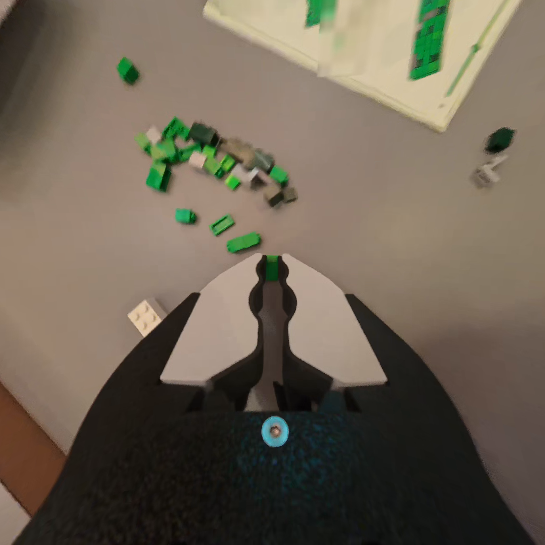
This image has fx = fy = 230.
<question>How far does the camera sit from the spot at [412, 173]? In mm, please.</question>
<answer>It's about 146 millimeters away.</answer>
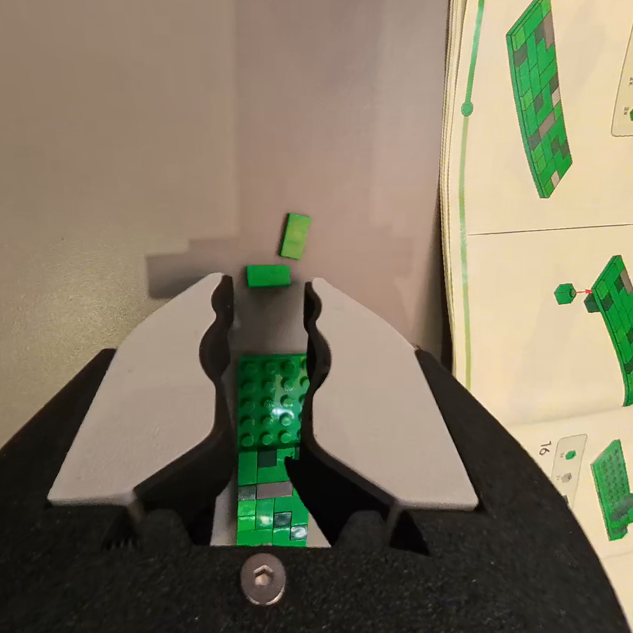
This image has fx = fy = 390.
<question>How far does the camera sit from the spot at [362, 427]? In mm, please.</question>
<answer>It's about 77 millimeters away.</answer>
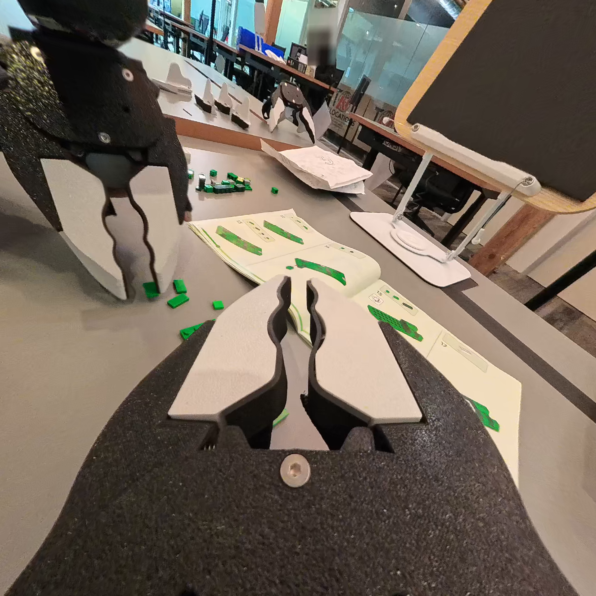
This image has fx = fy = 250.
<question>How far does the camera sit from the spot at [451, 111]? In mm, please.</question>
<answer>It's about 391 millimeters away.</answer>
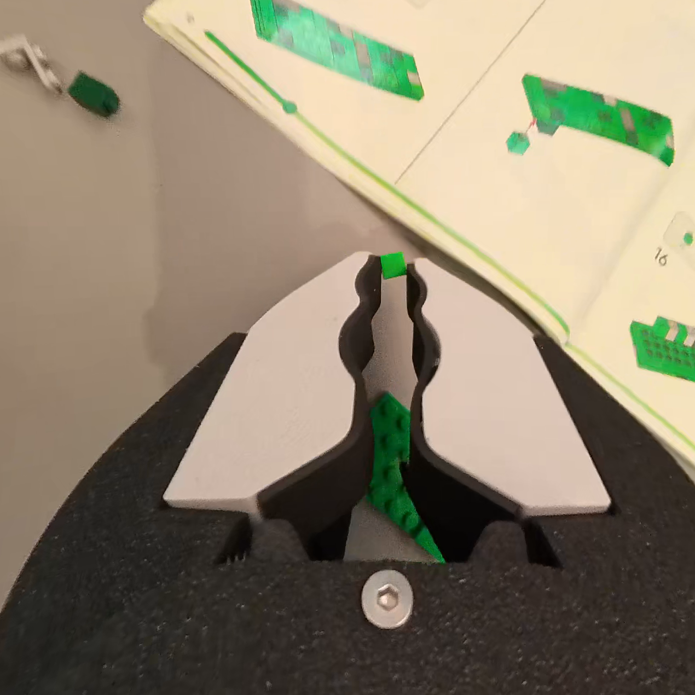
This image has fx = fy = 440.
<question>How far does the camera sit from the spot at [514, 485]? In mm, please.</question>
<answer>It's about 66 millimeters away.</answer>
